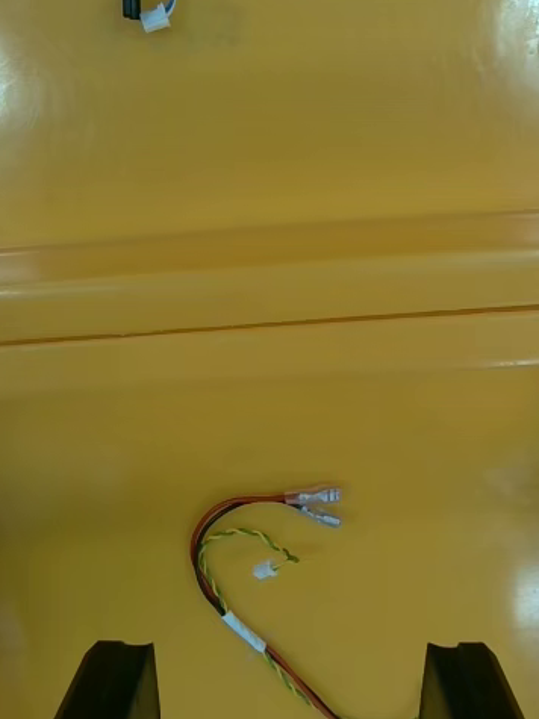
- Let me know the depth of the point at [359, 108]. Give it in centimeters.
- 19.7 cm
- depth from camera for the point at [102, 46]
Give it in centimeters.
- 19.6 cm
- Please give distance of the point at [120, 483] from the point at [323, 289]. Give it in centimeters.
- 13.2 cm
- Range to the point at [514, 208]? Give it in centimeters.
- 20.3 cm
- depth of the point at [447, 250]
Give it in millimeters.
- 150 mm
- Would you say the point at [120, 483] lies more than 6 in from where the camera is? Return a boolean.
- true
